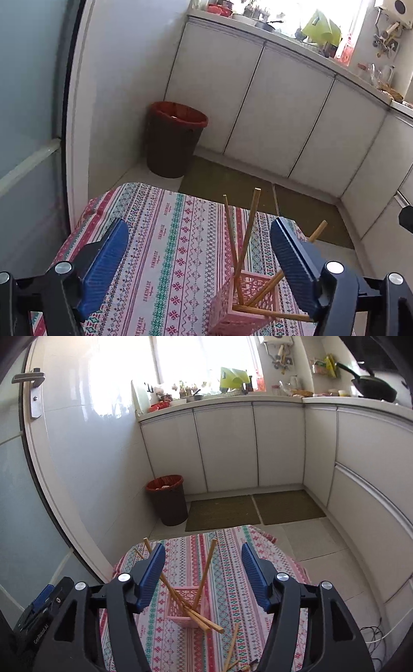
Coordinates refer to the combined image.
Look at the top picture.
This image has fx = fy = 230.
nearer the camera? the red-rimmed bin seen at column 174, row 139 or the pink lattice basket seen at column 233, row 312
pink lattice basket
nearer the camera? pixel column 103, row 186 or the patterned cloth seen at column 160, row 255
patterned cloth seen at column 160, row 255
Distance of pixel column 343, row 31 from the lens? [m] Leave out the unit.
1.330
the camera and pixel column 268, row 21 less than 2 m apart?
yes
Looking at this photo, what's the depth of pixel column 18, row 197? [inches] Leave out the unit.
8.9
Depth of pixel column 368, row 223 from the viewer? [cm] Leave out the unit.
96.3
